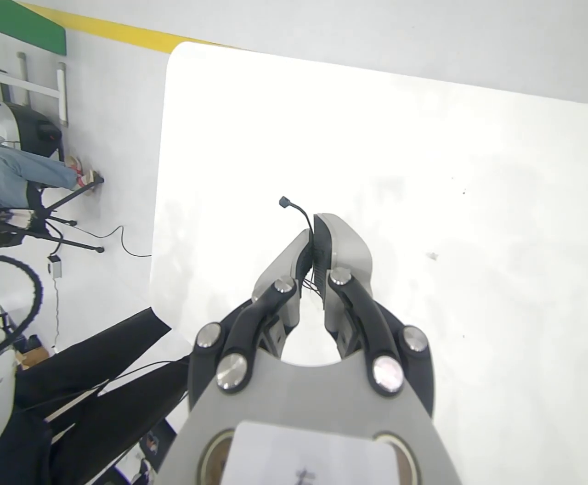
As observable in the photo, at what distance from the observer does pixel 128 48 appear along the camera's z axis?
1.333 metres

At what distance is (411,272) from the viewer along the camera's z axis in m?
0.262

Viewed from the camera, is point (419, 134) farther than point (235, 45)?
No

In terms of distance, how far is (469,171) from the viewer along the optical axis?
0.729ft

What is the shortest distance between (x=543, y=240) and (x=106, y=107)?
2.376 meters

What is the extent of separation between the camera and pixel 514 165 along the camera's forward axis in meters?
0.207

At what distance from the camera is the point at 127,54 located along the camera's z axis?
1349 millimetres

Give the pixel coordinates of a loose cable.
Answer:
(122, 232)

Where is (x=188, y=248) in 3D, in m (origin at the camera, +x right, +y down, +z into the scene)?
(-0.256, 0.044, 0.423)

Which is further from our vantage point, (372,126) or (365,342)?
(372,126)

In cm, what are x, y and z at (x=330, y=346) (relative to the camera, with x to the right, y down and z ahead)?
(3.1, 19.0, 32.5)

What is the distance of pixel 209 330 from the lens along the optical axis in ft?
0.241

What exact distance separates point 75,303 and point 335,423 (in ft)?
11.612

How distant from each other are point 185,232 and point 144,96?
152.2 centimetres

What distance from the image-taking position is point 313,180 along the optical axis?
0.293m

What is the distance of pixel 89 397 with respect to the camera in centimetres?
60.4

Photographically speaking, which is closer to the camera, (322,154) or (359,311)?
(359,311)

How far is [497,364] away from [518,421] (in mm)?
73
